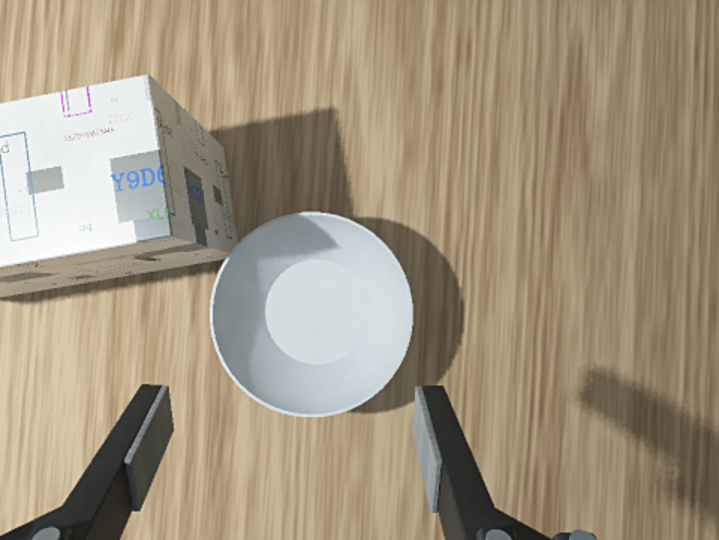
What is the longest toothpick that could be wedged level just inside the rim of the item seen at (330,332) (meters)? 0.116 m.
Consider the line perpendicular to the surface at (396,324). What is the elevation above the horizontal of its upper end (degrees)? 27°.
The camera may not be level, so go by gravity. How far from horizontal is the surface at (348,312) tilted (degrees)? 0°.
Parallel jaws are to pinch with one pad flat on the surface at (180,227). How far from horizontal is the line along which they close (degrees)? 0°.
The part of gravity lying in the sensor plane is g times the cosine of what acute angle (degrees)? 87°.
